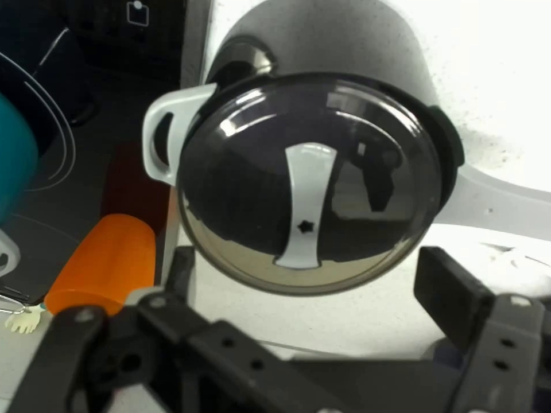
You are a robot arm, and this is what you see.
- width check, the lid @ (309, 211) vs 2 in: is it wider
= Yep.
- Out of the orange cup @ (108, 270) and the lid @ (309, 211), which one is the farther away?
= orange cup
